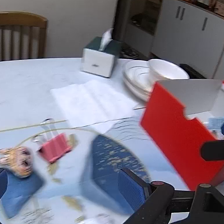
What depth would a depth sensor at the camera report for the spot at (80, 166)? No need to be exact.
Approx. 350mm
From where the camera is, is the small cartoon-face charm @ (17, 161) the more distant one compared to the spot at (202, 62)?
No
I need to know which is nearer the camera, the spot at (96, 119) or the spot at (94, 195).
The spot at (94, 195)
Could you work out the distance between the spot at (80, 166) and the small cartoon-face charm @ (17, 161)? No need to be exact.
Approx. 105mm
Work out whether the spot at (20, 129) or the spot at (36, 80) is the more distant one.
The spot at (36, 80)
What's the straight distance from the spot at (36, 80) over to the spot at (96, 119)? No need to be exact.
Approx. 206mm
